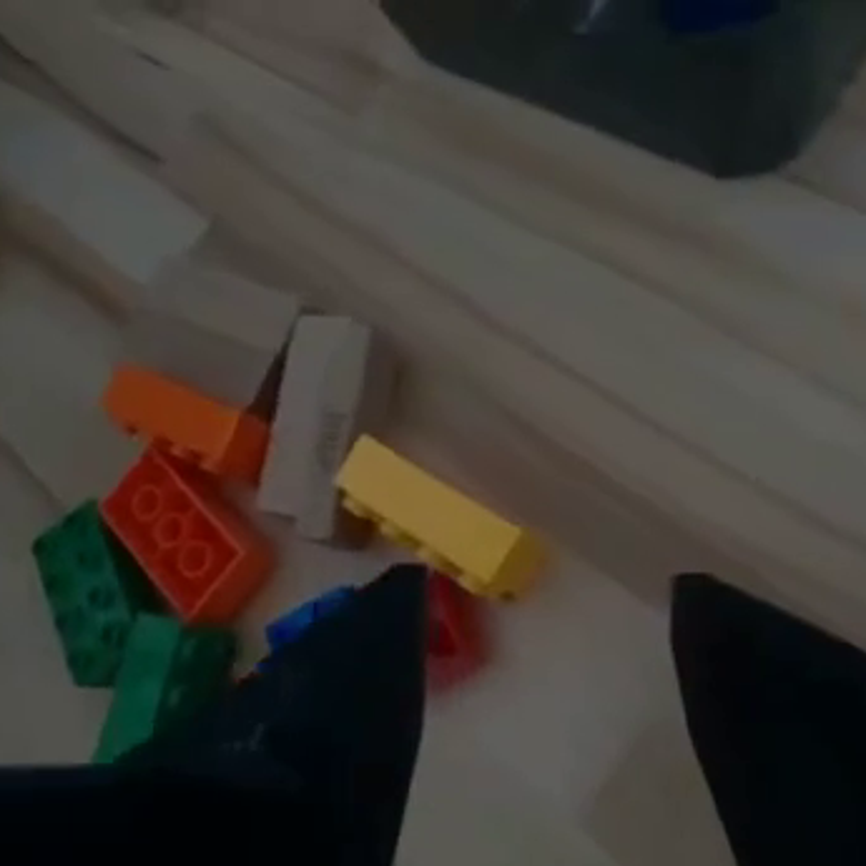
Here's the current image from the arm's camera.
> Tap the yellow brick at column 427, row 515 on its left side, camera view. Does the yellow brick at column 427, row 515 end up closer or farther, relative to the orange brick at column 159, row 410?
farther
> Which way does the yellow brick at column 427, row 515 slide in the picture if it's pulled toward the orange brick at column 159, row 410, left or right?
left
